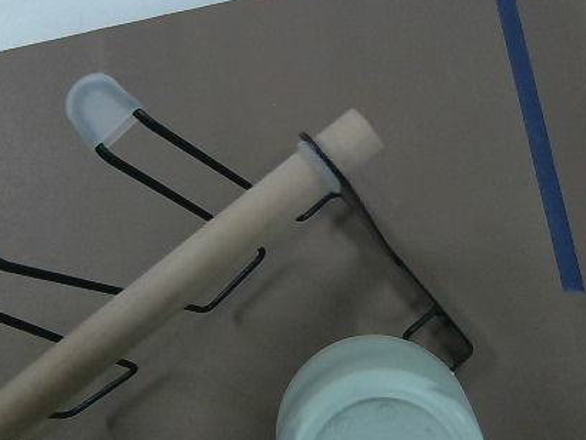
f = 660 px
Question: Depth to pixel (125, 407), please.
Answer: 14.0 in

Question: Is pixel (39, 187) nearer than 12 in to the camera or not?
Answer: No

Question: Say the depth of pixel (152, 375).
Answer: 14.0 in

Question: If you measured straight from pixel (418, 222) to pixel (125, 407) with a ruler, what would you get?
Answer: 7.1 in

